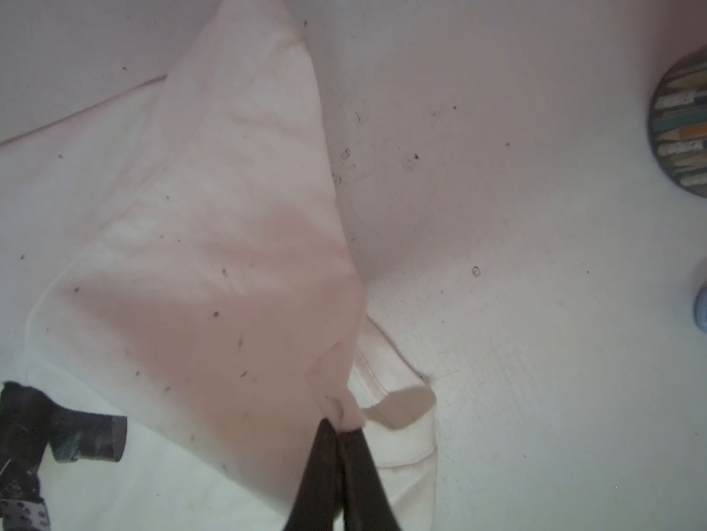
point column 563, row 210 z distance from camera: 0.183 metres
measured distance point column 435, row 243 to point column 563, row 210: 0.078 metres
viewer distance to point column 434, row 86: 0.177 metres
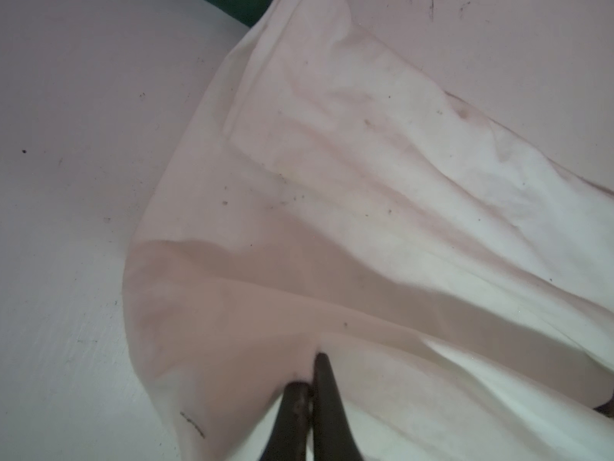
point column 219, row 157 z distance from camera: 0.155 metres
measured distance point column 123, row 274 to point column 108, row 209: 0.035 metres
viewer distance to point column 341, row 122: 0.171 metres
